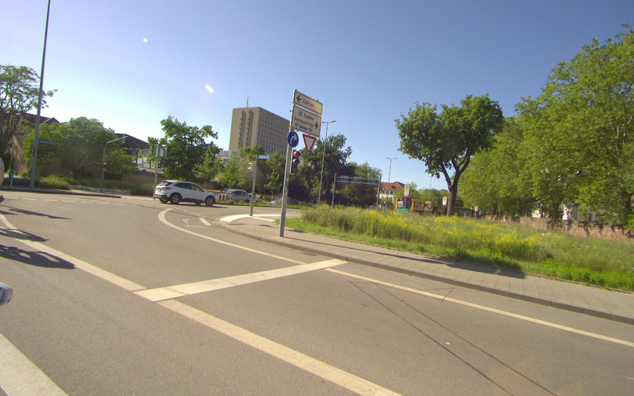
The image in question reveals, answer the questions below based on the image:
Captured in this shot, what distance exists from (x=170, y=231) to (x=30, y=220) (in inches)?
146

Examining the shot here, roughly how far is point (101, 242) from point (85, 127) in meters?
40.5

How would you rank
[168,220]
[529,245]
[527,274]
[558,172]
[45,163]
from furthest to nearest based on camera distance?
1. [45,163]
2. [558,172]
3. [168,220]
4. [529,245]
5. [527,274]

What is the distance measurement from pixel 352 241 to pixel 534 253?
251 inches

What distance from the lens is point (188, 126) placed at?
5642 cm

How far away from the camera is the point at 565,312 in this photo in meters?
6.82

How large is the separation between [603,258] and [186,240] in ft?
43.7

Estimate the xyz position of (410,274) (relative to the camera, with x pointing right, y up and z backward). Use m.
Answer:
(2.46, -1.73, -8.71)

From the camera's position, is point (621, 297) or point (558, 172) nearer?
point (621, 297)

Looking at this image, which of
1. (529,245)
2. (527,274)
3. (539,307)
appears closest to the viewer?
(539,307)

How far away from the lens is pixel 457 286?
8002 mm

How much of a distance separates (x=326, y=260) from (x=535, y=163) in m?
31.3

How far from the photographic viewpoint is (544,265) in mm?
10284

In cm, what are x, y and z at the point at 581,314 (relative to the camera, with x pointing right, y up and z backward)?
(545, -215, -673)

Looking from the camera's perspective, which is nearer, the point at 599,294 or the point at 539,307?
the point at 539,307

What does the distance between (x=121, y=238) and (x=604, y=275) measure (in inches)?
542

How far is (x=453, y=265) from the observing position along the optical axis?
32.8ft

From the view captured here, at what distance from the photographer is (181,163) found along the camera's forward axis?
50664 millimetres

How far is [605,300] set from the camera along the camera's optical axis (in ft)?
25.2

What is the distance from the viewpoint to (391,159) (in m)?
73.8

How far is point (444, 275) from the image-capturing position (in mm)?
8607

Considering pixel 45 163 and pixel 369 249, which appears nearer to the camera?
pixel 369 249

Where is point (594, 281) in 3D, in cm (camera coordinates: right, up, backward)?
(772, -200, -910)
